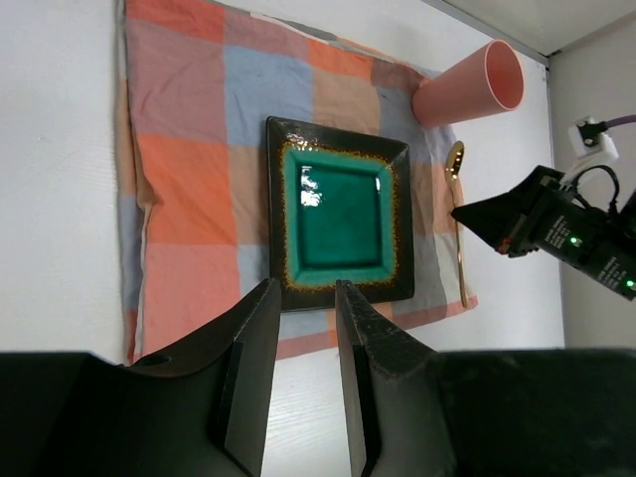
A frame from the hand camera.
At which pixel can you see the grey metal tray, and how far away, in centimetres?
The camera can't see the grey metal tray from here.
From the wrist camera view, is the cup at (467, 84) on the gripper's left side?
No
